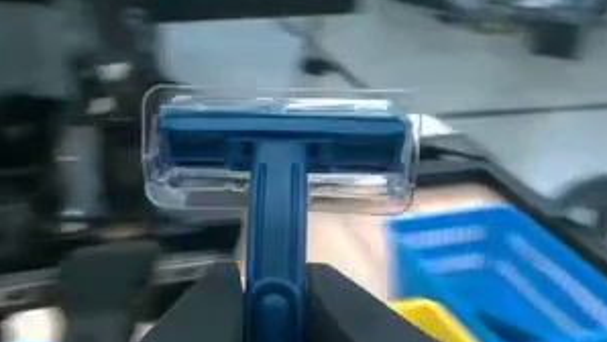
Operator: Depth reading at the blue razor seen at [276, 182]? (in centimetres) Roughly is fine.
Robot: 11 centimetres.
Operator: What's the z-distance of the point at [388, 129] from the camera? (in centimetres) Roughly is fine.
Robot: 11 centimetres.
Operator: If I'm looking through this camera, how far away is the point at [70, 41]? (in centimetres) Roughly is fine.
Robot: 18 centimetres.
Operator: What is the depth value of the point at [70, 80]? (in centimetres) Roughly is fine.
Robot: 18 centimetres.
